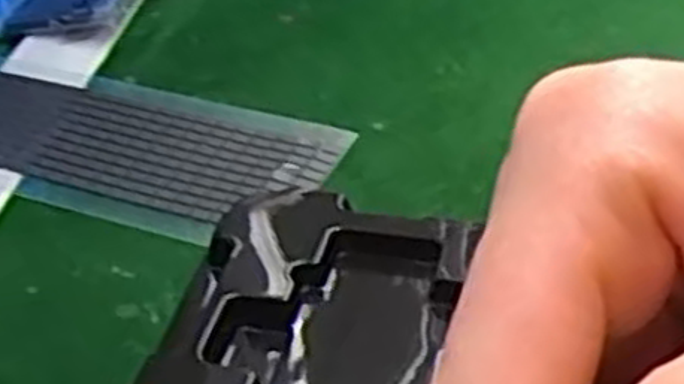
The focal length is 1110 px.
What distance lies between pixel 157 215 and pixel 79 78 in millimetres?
93

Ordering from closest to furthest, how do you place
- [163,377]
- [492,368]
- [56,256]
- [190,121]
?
[492,368]
[163,377]
[56,256]
[190,121]

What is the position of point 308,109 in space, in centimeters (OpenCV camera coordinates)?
(-1.2, -3.0, 40.0)

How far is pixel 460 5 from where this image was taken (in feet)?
1.470

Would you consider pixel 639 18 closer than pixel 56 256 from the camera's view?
No

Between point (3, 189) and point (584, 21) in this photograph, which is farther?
point (584, 21)

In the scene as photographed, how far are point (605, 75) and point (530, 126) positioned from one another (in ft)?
0.039

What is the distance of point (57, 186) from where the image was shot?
1.241 feet

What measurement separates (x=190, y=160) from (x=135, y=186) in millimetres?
21

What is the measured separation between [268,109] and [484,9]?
0.105 m

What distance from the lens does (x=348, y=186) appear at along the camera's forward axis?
36.9cm

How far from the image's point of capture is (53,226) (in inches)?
14.17

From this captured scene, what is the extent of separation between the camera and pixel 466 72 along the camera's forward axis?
1.372 ft

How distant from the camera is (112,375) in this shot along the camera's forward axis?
31.2 cm

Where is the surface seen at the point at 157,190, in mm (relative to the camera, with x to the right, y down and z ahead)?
(-62, -1, 373)

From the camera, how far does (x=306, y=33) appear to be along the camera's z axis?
442mm

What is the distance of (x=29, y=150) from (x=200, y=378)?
0.157 meters

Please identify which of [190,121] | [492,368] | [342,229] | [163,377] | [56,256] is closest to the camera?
[492,368]

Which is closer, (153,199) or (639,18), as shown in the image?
(153,199)

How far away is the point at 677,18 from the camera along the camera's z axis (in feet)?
1.414

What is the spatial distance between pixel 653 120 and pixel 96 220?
254 millimetres

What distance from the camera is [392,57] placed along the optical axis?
1.386 feet

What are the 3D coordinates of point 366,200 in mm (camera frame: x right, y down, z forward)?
(8, 3, 363)
